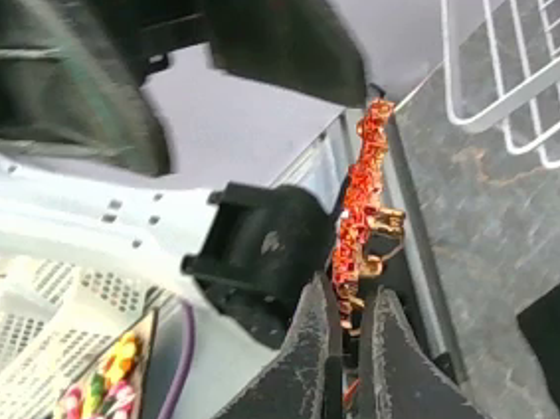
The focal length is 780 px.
measured depth of the spot at (481,236) (centimeters) ... 51.7
range to the spot at (242,416) (centimeters) ... 8.7
shallower of the spot at (212,24) and the spot at (50,412) ... spot at (212,24)
range the spot at (557,105) to the spot at (481,236) (centimeters) ... 10.5
est. distance the spot at (107,366) to the spot at (50,412) (centimeters) ... 22.6
lens-to-spot at (107,366) distance (centimeters) ... 87.6
distance the spot at (481,161) to the spot at (242,416) (centimeters) ... 50.0
the spot at (557,105) distance from lens (centimeters) ... 51.8
